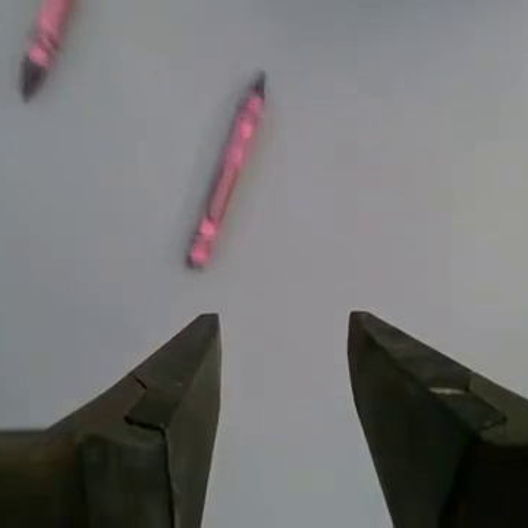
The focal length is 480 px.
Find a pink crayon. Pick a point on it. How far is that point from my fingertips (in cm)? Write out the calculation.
Where the fingertips would meet: at (286, 343), depth ≈ 10.9 cm
Pink crayon: at (228, 173), depth ≈ 21.0 cm
Ahead = object depth - fingertip depth = 21.0 - 10.9 = 10.1 cm
Right of the fingertips ≈ -1.6 cm
Down from the fingertips ≈ -5.8 cm
Total distance = √(ahead² + right² + down²) = √(10.1² + (-1.6)² + (-5.8)²) = 11.8 cm
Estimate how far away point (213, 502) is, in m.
0.22
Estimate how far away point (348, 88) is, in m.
0.23
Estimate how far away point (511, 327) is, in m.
0.29
